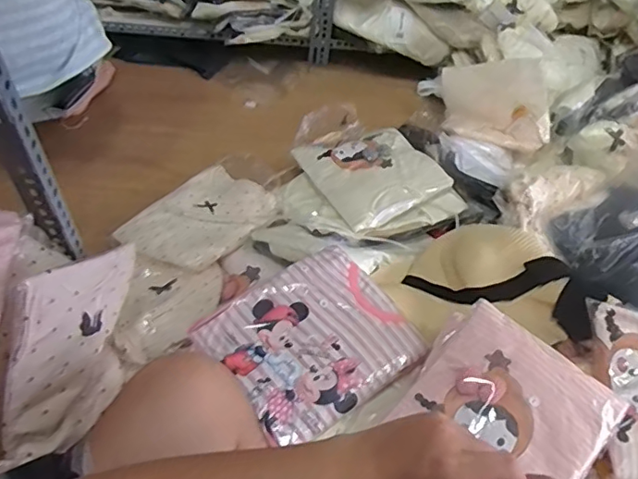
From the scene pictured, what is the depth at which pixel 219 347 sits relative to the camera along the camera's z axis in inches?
28.32

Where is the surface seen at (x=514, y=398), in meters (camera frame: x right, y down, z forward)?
(0.236, 0.191, 0.638)

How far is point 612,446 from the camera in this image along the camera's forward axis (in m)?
0.65

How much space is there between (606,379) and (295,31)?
3.517 feet

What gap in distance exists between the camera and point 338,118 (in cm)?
122.6

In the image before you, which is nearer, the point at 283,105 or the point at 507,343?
the point at 507,343

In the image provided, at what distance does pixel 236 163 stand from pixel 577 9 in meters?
0.93

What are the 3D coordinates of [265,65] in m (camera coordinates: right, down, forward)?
(-0.143, -0.470, 1.426)

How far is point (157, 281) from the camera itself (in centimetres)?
85.8

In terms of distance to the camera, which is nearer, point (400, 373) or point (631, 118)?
point (400, 373)

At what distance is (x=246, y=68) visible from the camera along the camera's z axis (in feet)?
4.61

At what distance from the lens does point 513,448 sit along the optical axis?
61.1 centimetres

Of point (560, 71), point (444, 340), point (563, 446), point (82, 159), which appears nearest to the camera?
point (563, 446)

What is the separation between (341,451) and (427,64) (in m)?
1.15

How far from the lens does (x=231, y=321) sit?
74.3cm

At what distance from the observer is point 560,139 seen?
3.747 feet

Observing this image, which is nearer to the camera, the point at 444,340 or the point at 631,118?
the point at 444,340

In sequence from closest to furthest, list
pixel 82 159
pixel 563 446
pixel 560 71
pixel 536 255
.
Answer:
pixel 563 446
pixel 536 255
pixel 82 159
pixel 560 71

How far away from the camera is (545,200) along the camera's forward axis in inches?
36.92

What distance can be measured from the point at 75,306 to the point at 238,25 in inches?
36.99

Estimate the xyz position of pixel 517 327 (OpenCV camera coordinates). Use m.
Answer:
(0.255, 0.113, 0.679)

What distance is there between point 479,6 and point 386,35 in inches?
9.16

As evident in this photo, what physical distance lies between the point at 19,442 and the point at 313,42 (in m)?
1.14
